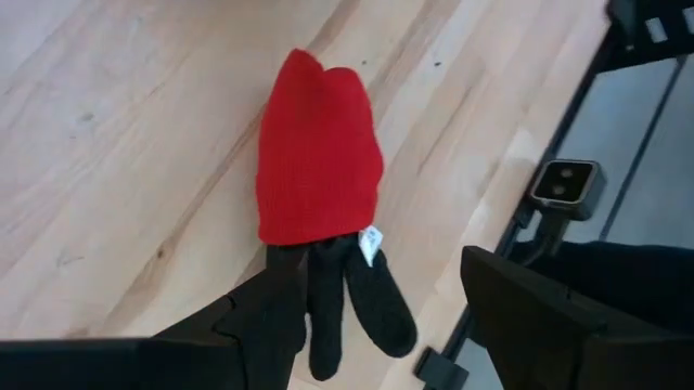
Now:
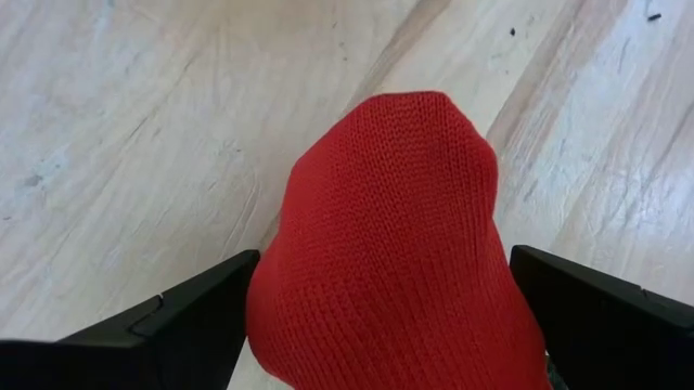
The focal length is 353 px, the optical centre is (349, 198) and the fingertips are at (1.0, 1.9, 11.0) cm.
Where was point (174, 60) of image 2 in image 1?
[176, 56]
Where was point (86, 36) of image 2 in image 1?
[125, 32]
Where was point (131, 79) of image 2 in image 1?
[149, 63]
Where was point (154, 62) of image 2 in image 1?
[164, 55]
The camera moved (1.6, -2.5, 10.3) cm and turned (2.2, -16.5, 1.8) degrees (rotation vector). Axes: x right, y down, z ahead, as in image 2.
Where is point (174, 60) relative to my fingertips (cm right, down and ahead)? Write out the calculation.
In image 1: (176, 56)
Lens distortion: small
Without the rotation = (176, 56) rotated by (-2.2, 16.5, -1.8) degrees = (287, 87)
Disparity in x = 287 - 174 = 113 px
Pixels from centre = 287 - 349 = -62 px
Depth = (focal length * move right - pixels from centre * move ahead) / disparity = (353 * 1.6 - (-62) * 10.3) / 113 = (564.8 - (-638.6)) / 113 = 1203.4 / 113 = 10.6 cm
Right of the camera = (x - centre x) * depth / focal length = (174 - 349) * 10.6 / 353 = -5.3 cm
Down from the camera = (y - centre y) * depth / focal length = (60 - 198) * 10.6 / 353 = -4.1 cm
From the fingertips = (right, down, depth) - fingertips = (-5.3, -4.1, 10.6) - (1.0, 1.9, 11.0) = (-6.3, -6.0, -0.4) cm
Between the fingers? no
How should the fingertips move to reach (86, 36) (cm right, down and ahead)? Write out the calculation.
In image 1: (125, 32)
Lens distortion: small
Without the rotation = (125, 32) rotated by (-2.2, 16.5, -1.8) degrees = (247, 72)
Disparity in x = 247 - 86 = 161 px
Pixels from centre = 247 - 349 = -102 px
Depth = (focal length * move right - pixels from centre * move ahead) / disparity = (353 * 1.6 - (-102) * 10.3) / 161 = (564.8 - (-1050.6)) / 161 = 1615.4 / 161 = 10.0 cm
Right of the camera ~ -7.6 cm
Down from the camera ~ -4.7 cm
From the fingertips = (right, down, depth) - fingertips = (-7.6, -4.7, 10.0) - (1.0, 1.9, 11.0) = (-8.6, -6.6, -1.0) cm
Between the fingers? no
